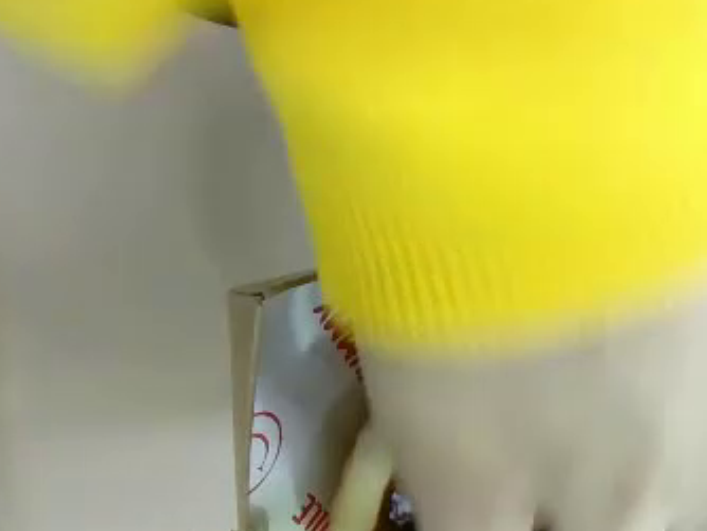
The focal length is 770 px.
What is the depth value of the spot at (96,187)?
A) 209 mm
B) 344 mm
B)
How far from the camera would you say the spot at (189,267) is?
A) 146 mm
B) 569 mm
C) 362 mm
D) 230 mm
C)
How much distance separates the camera from the spot at (295,320)?
A) 135 mm
B) 75 mm
C) 246 mm
A)
quick check: the spot at (255,430) or the spot at (15,358) closer to cam?
A) the spot at (255,430)
B) the spot at (15,358)
A)
Taking depth into account, what's the distance between the spot at (96,187) and the spot at (119,396)?
A) 59 mm
B) 187 mm
C) 105 mm
D) 332 mm
C)
Range to the spot at (119,396)?
A) 181 mm
B) 364 mm
B)
Depth of the spot at (43,257) from the viewer?
A) 342 mm
B) 172 mm
A)
